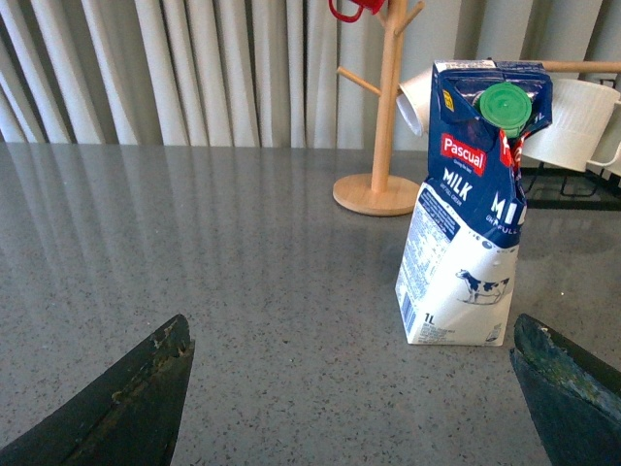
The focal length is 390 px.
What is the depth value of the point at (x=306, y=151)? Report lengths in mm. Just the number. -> 736
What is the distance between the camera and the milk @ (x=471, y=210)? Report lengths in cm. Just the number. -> 24.3
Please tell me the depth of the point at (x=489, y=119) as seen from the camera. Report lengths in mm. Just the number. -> 217
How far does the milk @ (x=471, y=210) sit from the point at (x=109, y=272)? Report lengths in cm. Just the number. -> 33.2
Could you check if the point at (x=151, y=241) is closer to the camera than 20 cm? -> no
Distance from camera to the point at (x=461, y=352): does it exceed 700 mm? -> no
